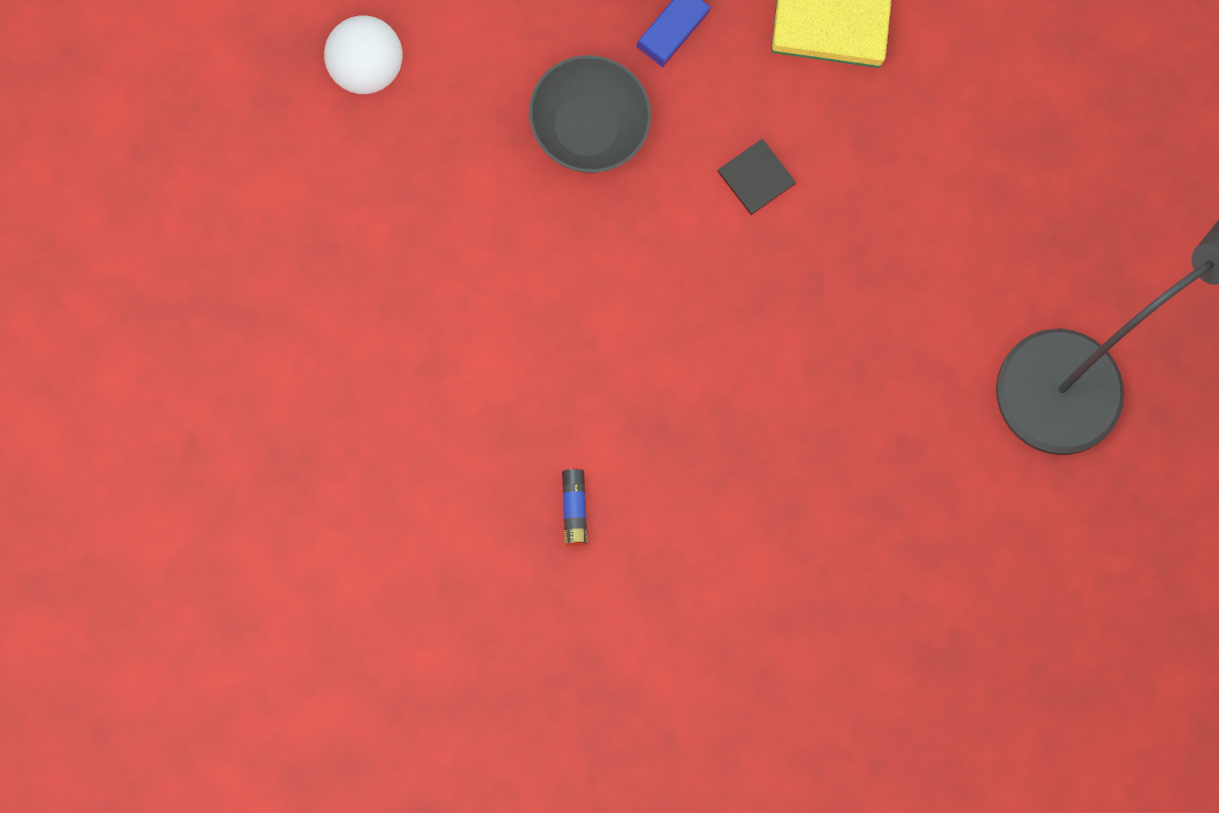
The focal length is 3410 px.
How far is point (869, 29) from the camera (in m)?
3.32
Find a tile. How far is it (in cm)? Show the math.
Position in the image: (756, 176)
Endpoints: (739, 154), (773, 199)
Span in pixels = sqrt((773 - 739)^2 + (199 - 154)^2) = 56 px
True span: about 5.5 cm
Distance = focal length * true span / span in pixels = 3410 * 5.5 / 56 = 334.9 cm
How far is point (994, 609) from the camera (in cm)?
323.0
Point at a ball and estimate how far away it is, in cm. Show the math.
Position in the image: (363, 54)
Endpoints: (363, 15), (363, 93)
Span in pixels = 93 - 15 = 78 px
True span: about 7.4 cm
Distance = focal length * true span / span in pixels = 3410 * 7.4 / 78 = 323.5 cm
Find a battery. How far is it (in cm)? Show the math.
Position in the image: (574, 507)
Endpoints: (572, 469), (576, 545)
Span in pixels = sqrt((576 - 572)^2 + (545 - 469)^2) = 76 px
True span: about 7.2 cm
Distance = focal length * true span / span in pixels = 3410 * 7.2 / 76 = 323.1 cm
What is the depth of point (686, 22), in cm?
331.4
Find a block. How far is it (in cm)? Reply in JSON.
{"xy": [672, 29], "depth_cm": 331.1}
